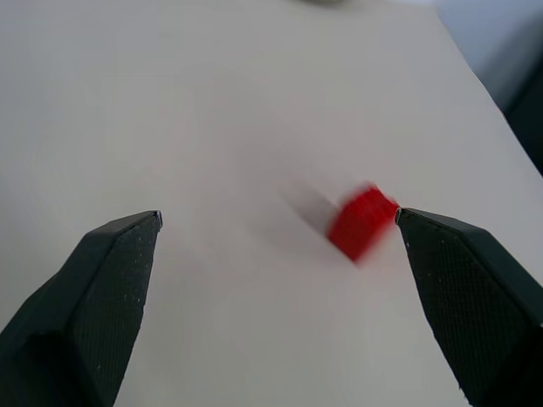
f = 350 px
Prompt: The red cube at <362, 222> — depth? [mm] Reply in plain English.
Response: Looking through the camera, the red cube at <362, 222> is about 201 millimetres away.

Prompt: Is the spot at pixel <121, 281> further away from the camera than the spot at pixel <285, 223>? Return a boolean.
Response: False

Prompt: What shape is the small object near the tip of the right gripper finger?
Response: It looks like a small cube or block, though it is blurry.

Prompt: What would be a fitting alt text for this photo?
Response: A small red block sits on a pale surface between two dark gripper fingers.

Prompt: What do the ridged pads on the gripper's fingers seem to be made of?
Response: Black rubber or plastic

